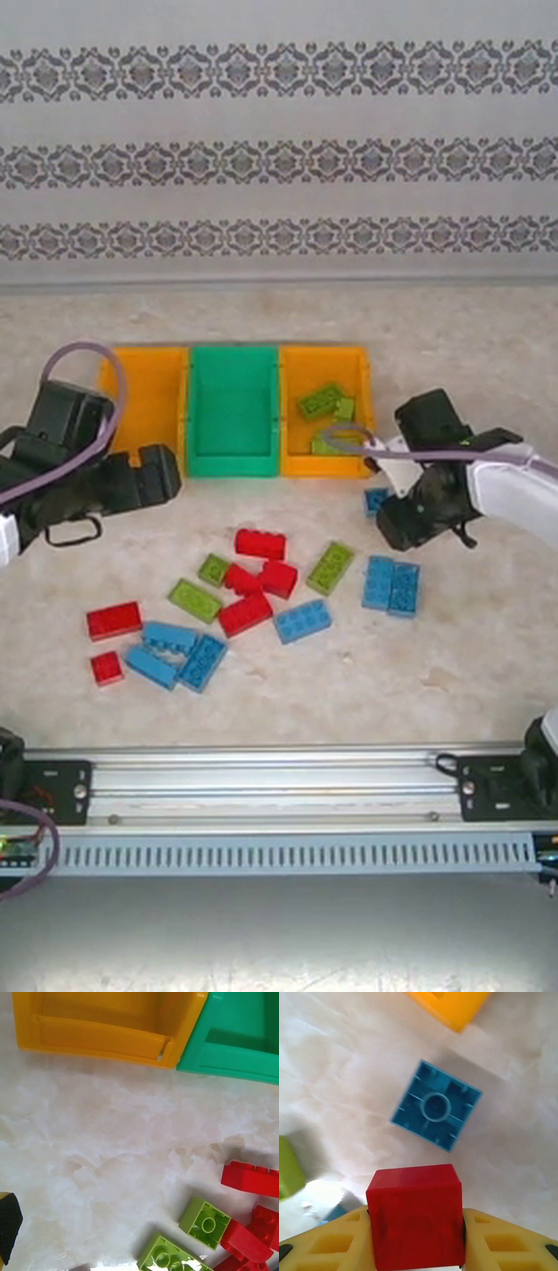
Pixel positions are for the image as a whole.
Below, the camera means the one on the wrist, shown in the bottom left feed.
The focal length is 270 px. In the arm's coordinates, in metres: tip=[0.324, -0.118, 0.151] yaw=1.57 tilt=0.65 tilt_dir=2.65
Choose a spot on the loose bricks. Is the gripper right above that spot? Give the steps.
Loose bricks: at (205, 1222)
Going straight down, the gripper lands at: (94, 1167)
Error right in the image ≈ 0.096 m
Error up in the image ≈ -0.049 m
Image right, in the arm's axes = (cos(yaw), sin(yaw)) = (cos(1.57), sin(1.57)) = (0.001, 1.000)
Image up, in the arm's axes = (-sin(yaw), cos(yaw)) = (-1.000, 0.001)
Move = error right × image right + error up × image up = 0.096 × (0.001, 1.000) + (-0.049) × (-1.000, 0.001) = (0.049, 0.096) m
New position = tip + move = (0.324, -0.118) + (0.049, 0.096) = (0.373, -0.022) m
Length of the move = √(0.049² + 0.096²) = 0.108 m
Lined up (within 0.02 m)? 0.108 ≥ 0.02, so no
